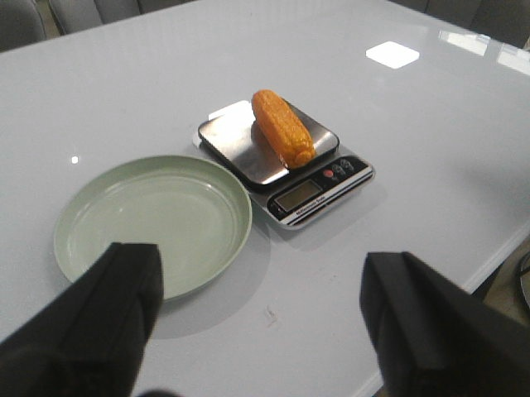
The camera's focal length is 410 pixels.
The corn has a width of 4.4 cm.
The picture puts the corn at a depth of 44.5 cm.
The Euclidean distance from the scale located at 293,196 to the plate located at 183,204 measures 12.7 cm.
